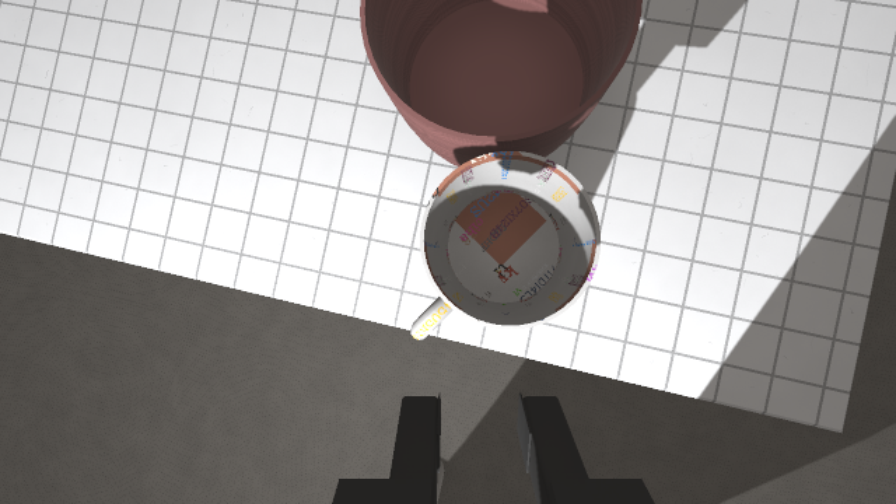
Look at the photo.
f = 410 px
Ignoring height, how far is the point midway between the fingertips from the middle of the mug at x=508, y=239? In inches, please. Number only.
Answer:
2
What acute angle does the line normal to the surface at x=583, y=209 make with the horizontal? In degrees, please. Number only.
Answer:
1
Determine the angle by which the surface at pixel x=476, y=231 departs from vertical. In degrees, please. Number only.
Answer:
90
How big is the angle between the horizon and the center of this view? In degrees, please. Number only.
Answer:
84
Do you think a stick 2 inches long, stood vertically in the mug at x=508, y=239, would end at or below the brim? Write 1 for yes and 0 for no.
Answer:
1
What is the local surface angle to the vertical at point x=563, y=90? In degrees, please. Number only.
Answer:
90
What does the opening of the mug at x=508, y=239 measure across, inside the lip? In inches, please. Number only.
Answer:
3
